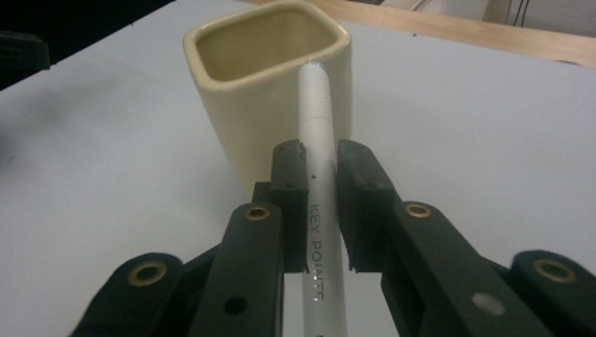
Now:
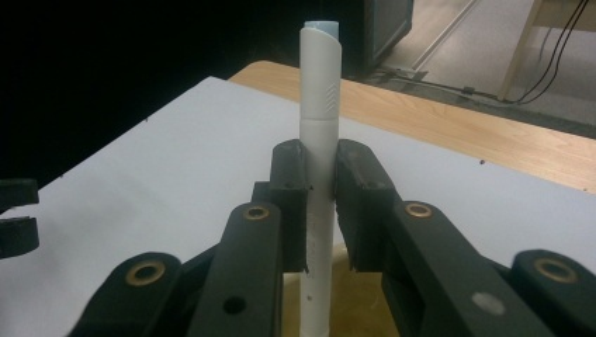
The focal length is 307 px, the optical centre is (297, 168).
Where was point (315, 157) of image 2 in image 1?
moved
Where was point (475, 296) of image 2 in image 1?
on the gripper
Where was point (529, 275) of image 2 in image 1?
on the gripper
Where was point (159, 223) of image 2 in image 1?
[146, 87]
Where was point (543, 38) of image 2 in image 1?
out of view
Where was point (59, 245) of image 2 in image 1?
[59, 105]
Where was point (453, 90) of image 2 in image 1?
hidden
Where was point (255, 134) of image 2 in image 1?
hidden
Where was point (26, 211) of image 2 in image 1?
[25, 87]
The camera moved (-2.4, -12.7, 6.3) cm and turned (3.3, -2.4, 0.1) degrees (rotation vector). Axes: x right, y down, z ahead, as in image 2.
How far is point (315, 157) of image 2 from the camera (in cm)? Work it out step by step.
Same point in image 1: it moved, so can't triangulate
Estimated depth ≈ 10.0 cm
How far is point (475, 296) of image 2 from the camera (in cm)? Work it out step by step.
Same point in image 1: it moves with the camera, so can't triangulate
Estimated depth ≈ 4.9 cm
